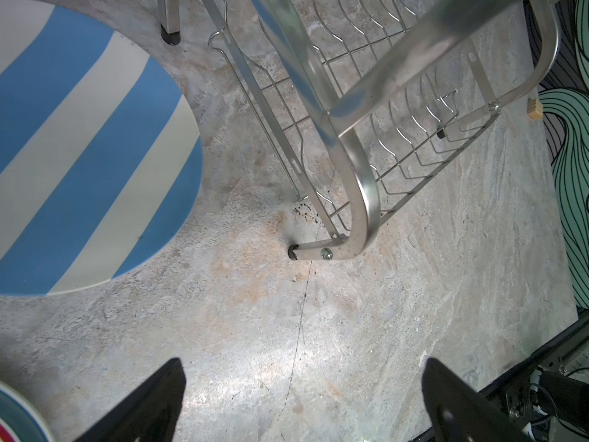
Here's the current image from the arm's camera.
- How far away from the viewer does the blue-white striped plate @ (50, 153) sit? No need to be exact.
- About 19 cm
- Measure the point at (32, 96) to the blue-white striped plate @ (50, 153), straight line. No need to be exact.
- About 4 cm
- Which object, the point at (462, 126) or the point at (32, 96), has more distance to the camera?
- The point at (462, 126)
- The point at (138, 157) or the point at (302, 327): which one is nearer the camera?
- The point at (138, 157)
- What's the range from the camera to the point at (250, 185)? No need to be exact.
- About 26 cm
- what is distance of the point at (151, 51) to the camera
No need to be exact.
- About 23 cm
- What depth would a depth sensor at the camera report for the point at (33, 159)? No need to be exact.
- About 19 cm
